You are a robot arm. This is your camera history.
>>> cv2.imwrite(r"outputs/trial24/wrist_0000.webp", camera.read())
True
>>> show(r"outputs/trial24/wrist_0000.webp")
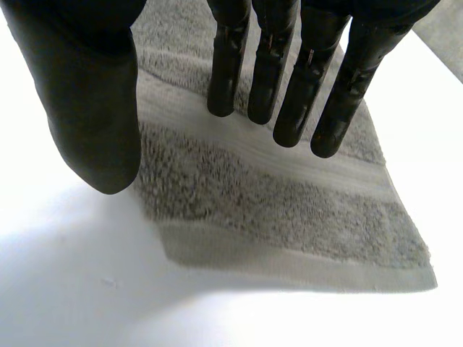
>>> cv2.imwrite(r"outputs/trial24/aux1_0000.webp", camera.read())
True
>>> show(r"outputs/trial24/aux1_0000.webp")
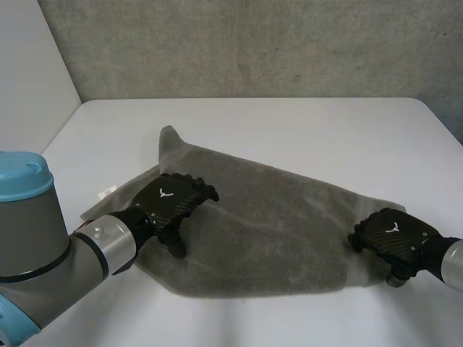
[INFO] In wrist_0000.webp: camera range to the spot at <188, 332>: 12.5 cm
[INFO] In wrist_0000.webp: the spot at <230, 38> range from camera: 14.5 cm
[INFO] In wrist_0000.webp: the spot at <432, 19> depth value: 59.7 cm
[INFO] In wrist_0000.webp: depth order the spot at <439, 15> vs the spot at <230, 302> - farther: the spot at <439, 15>
